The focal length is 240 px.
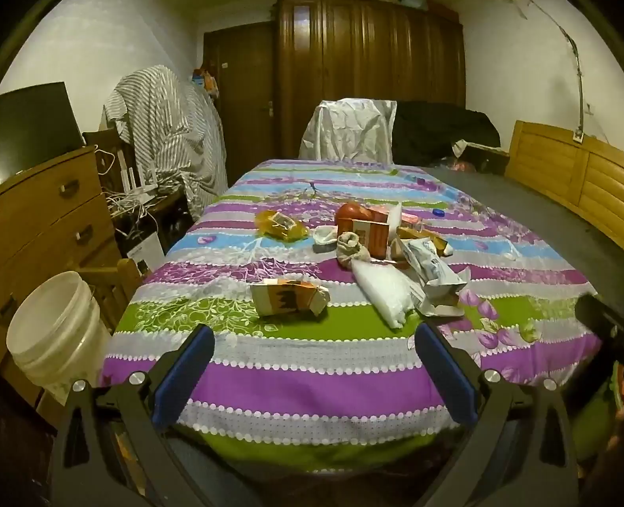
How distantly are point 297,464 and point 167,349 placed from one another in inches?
6.86

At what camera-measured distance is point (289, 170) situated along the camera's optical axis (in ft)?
3.463

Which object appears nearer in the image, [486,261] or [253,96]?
[486,261]

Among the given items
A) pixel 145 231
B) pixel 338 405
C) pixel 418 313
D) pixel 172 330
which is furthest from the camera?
pixel 145 231

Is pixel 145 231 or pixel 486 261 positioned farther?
pixel 145 231

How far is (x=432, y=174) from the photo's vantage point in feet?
3.865

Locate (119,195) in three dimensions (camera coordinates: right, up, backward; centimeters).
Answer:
(-104.0, 32.1, -98.0)

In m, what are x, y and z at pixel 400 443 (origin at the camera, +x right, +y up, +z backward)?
(0.078, -0.168, -0.155)

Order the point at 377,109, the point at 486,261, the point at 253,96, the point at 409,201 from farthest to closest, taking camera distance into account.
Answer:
the point at 253,96
the point at 377,109
the point at 409,201
the point at 486,261

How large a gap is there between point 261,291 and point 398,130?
75.27 inches

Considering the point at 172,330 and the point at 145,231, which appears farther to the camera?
the point at 145,231

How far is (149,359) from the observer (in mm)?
197

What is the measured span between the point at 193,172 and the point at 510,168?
7.400 ft

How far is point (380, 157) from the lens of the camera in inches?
63.94

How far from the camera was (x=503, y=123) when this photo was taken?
1343 mm

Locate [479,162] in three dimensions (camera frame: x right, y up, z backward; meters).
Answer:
(1.228, 0.682, -1.392)

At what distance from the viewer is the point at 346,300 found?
29.9cm

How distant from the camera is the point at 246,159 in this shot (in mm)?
2458

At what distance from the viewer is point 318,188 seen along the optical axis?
2.573 ft

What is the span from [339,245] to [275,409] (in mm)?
254

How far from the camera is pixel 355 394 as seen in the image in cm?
18.6

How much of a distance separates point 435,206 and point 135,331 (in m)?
0.787

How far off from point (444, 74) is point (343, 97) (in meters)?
1.134
